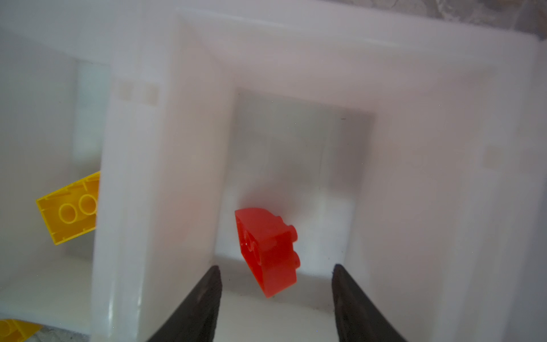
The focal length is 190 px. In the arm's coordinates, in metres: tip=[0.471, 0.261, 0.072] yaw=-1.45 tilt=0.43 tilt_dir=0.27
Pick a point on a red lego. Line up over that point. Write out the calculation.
Red lego: at (266, 236)
Where the gripper would land: (274, 267)
Offset right in the picture ≈ -0.004 m
Offset up in the picture ≈ 0.016 m
Picture right, in the arm's axes = (cos(yaw), sin(yaw)) = (cos(-1.45), sin(-1.45)) = (0.121, -0.993)
Picture up, in the arm's axes = (-sin(yaw), cos(yaw)) = (0.993, 0.121)
Move = offset right · picture right + offset up · picture up = -0.004 · (0.121, -0.993) + 0.016 · (0.993, 0.121) = (0.015, 0.006) m
Target = tip + move = (0.471, 0.261) + (0.015, 0.006) = (0.486, 0.267) m
Distance to move = √(0.015² + 0.006²) = 0.016 m
Already lined up (within 0.02 m)? 0.016 < 0.02, so yes
